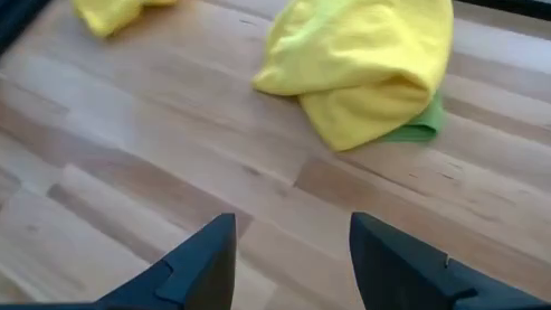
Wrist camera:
[request] What's the distance between the gripper's fingertips and the bright yellow microfiber towel located at [362, 31]?
[reply] 26.4 centimeters
[request] Along the approach direction, how far is the green towel located at [419, 131] past the fingertips?
[reply] 24.5 centimeters
[request] What left-right shift would put the TCP in line with the green towel located at [419, 131]?
[reply] Right: 13.9 centimeters
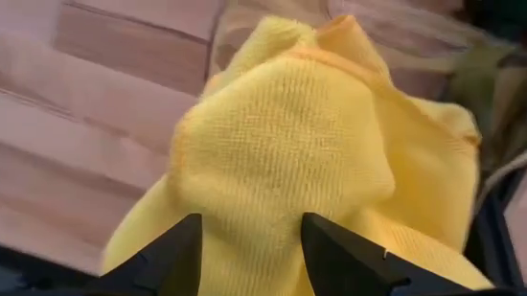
[request] What's the distance between the gripper's fingertips and the bright yellow microfiber towel located at [305, 139]?
[reply] 3.7 centimeters
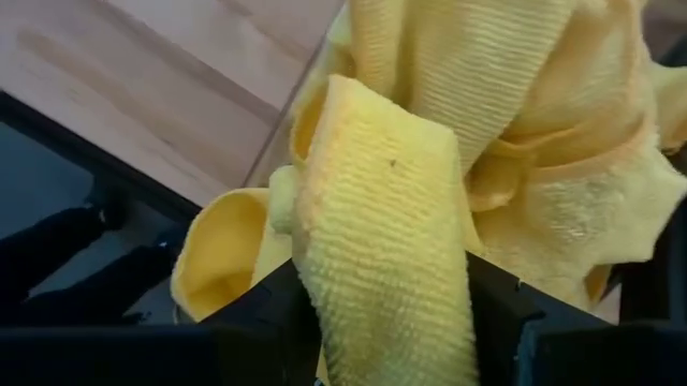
[request] What's the distance between the gripper's fingertips and the yellow towel located at [505, 102]?
[reply] 6.6 centimeters
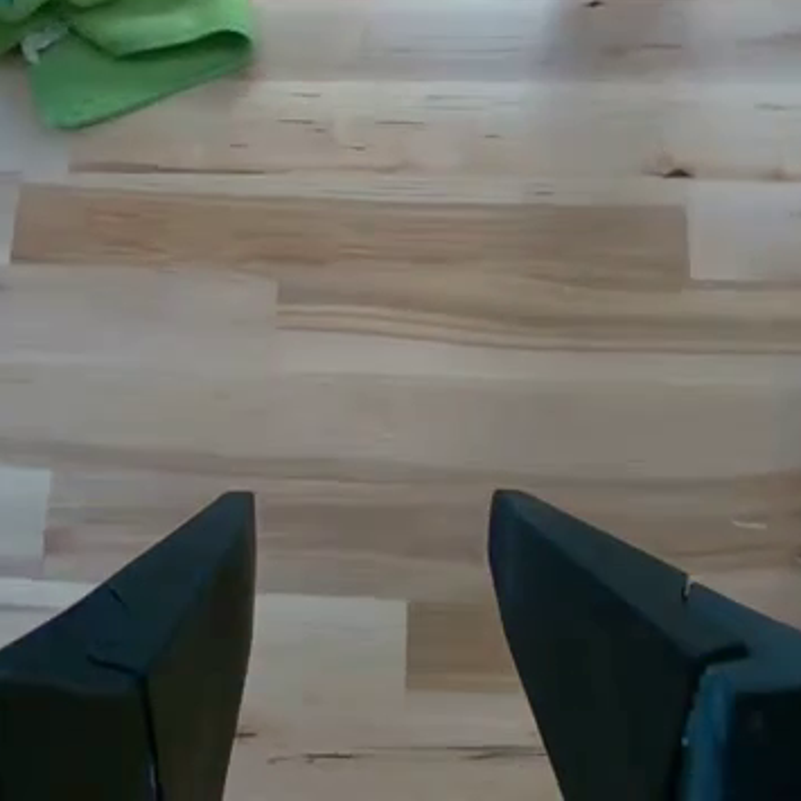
[request] What's the distance between the gripper's fingertips and the green towel located at [118, 46]?
[reply] 29.0 centimeters
